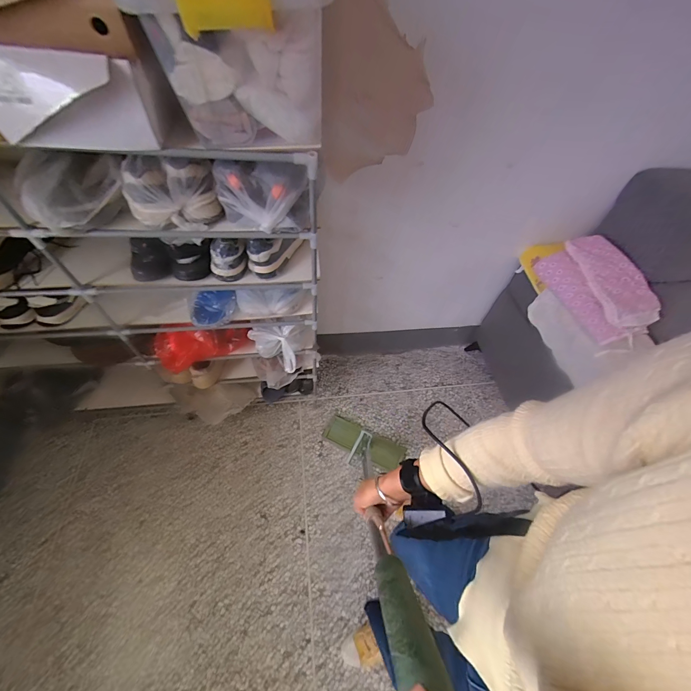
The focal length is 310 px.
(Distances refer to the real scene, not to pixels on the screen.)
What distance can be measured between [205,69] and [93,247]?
65.3 centimetres

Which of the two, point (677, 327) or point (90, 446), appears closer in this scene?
point (677, 327)

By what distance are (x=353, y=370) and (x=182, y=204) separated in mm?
1145

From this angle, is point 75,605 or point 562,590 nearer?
point 562,590

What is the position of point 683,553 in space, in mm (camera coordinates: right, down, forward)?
(166, 102, 152)

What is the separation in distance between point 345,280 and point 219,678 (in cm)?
138.7

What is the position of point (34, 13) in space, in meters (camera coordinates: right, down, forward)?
(-0.371, -0.395, 0.368)

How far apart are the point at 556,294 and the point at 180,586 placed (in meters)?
1.61

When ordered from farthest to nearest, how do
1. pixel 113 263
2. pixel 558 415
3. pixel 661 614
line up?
pixel 113 263 → pixel 558 415 → pixel 661 614

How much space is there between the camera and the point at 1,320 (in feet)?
2.67

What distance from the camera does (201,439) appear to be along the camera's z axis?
132.4cm

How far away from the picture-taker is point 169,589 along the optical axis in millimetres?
1046

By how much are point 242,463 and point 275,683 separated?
678 mm

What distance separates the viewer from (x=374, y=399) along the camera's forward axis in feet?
5.02

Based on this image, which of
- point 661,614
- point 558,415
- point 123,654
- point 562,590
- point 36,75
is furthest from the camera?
point 123,654

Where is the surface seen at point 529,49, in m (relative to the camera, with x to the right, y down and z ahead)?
(0.249, -0.401, 0.419)

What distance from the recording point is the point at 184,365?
988 mm

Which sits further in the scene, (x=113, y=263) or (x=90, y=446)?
(x=90, y=446)

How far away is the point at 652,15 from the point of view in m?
0.52

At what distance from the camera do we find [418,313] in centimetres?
147.8

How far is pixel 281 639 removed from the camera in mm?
1005

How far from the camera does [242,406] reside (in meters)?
1.29

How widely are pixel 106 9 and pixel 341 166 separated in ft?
1.94
